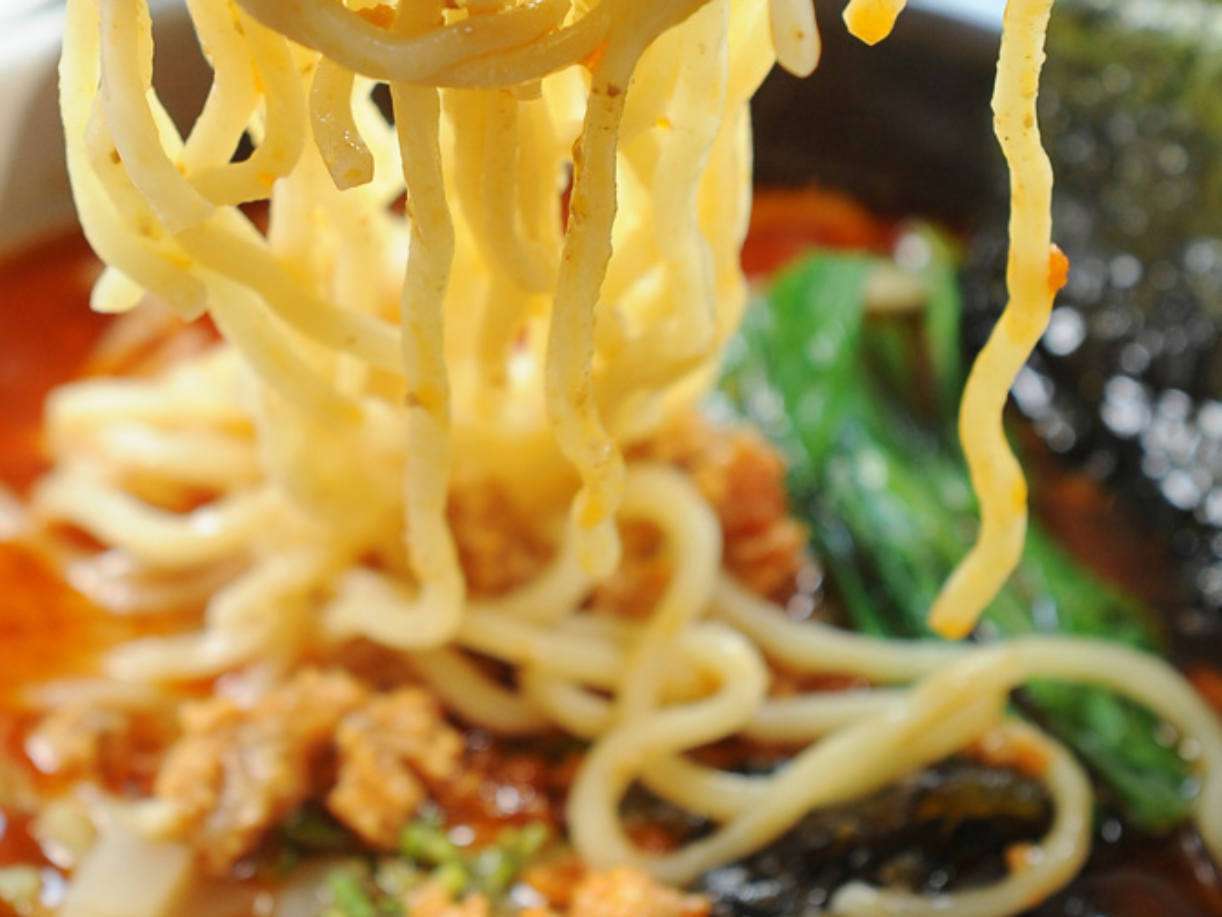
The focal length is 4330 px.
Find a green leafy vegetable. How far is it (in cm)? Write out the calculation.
Location: (926, 499)
Edges: (770, 284), (1173, 825)
Apparent span = √((1173 − 770)² + (825 − 284)²) = 675 px
True span ≈ 6.9 cm
Depth = focal length × true span / apparent span = 4330 × 6.9 / 675 = 44.3 cm
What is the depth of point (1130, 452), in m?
0.45
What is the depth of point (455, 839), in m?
0.41
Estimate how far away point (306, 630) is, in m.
0.43
